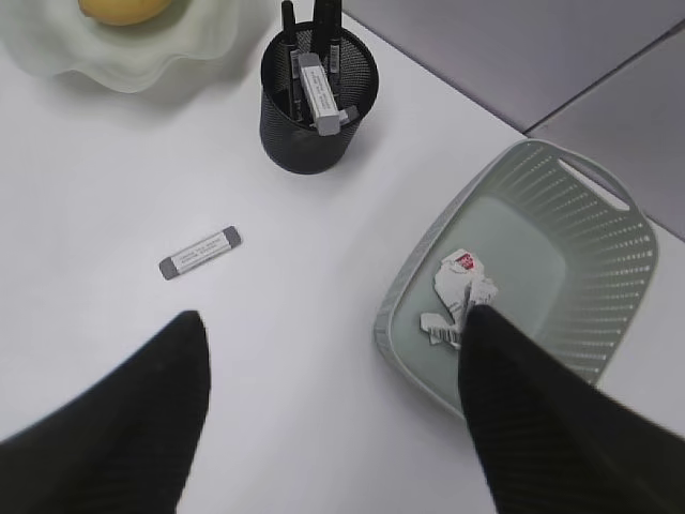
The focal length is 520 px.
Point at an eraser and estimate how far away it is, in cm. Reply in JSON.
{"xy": [198, 254], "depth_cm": 40.2}
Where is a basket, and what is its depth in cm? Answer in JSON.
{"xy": [569, 257], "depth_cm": 45.9}
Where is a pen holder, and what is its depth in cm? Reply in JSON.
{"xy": [295, 147], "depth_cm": 38.9}
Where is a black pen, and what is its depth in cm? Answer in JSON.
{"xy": [295, 80], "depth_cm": 38.2}
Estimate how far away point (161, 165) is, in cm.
41.9
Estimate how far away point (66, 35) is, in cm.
43.2
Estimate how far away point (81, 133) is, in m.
0.41
